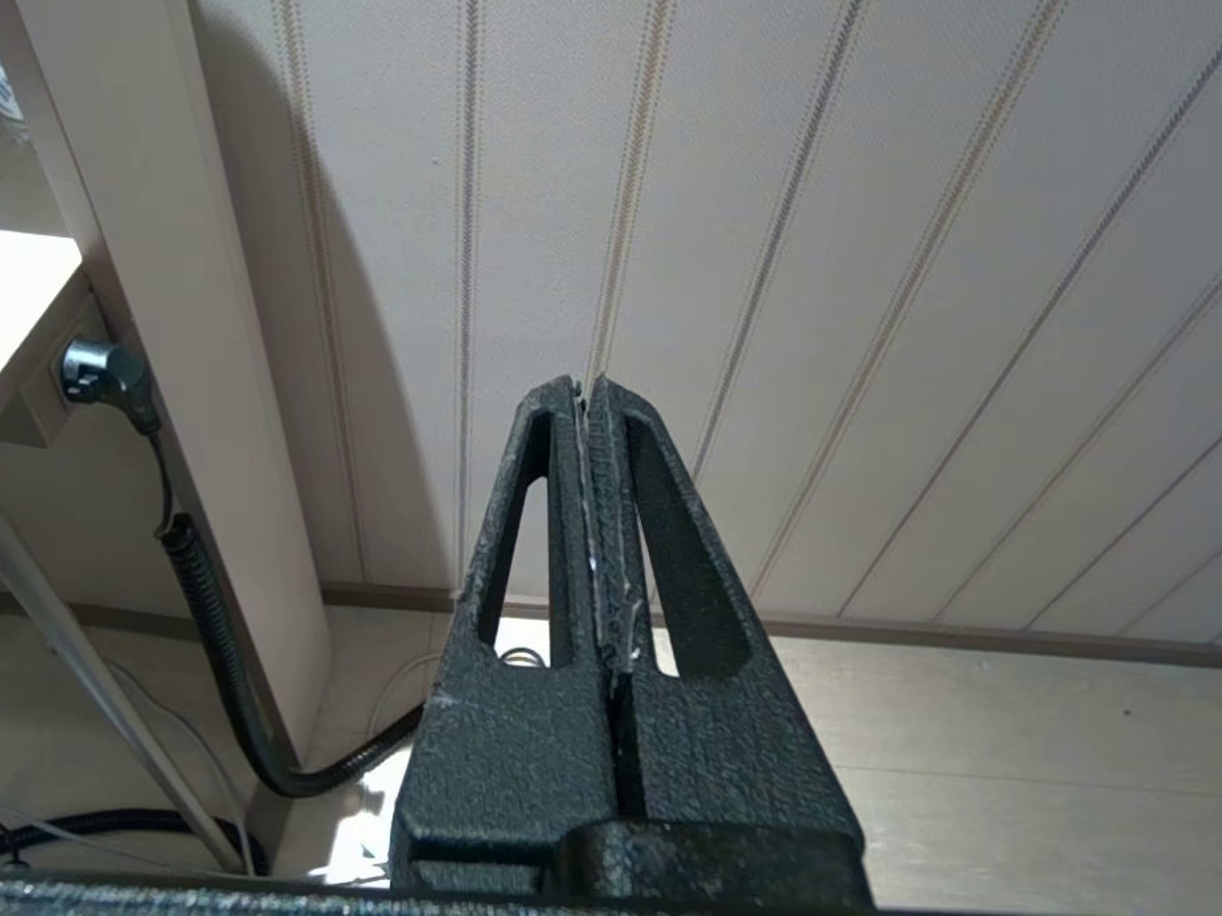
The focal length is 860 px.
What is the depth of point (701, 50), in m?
0.508
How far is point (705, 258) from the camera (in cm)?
62.2
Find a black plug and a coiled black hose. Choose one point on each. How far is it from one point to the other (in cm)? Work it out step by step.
Black plug: pixel (103, 370), depth ~ 41.5 cm
Coiled black hose: pixel (298, 784), depth ~ 89.6 cm
Offset across the image ~ 39.5 cm
Depth offset = 89.6 - 41.5 = 48.1 cm
Straight-line distance = sqrt(offset across the image**2 + depth offset**2) = sqrt(39.5**2 + 48.1**2) = 62.2 cm
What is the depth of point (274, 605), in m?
0.785
